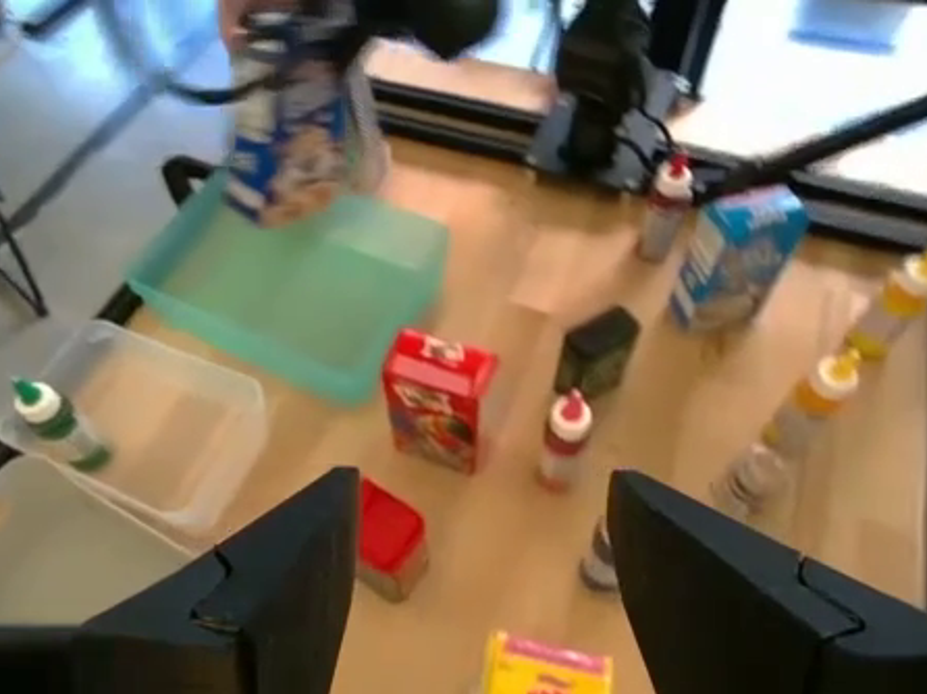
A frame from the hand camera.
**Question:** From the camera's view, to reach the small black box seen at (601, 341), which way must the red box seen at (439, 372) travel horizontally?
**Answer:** right

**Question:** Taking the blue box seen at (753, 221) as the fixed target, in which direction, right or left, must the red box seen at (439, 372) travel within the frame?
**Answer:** right

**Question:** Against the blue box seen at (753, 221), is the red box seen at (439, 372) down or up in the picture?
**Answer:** down

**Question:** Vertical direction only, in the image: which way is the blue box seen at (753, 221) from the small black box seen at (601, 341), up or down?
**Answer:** up

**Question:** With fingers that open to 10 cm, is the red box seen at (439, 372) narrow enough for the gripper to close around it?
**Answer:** yes

